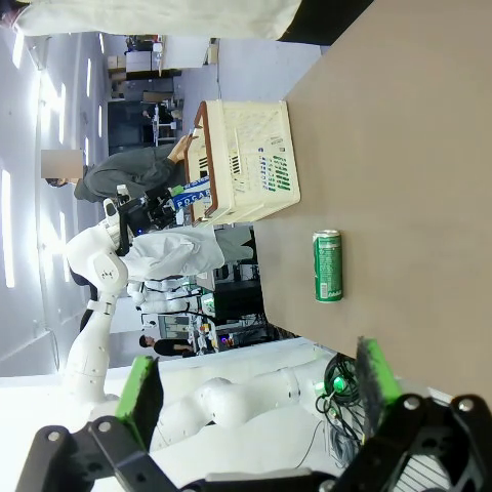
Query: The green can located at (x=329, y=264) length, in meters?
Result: approximately 0.135 m
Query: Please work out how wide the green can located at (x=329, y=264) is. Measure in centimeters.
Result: approximately 5.1 cm
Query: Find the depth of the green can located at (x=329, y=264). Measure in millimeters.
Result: approximately 671 mm
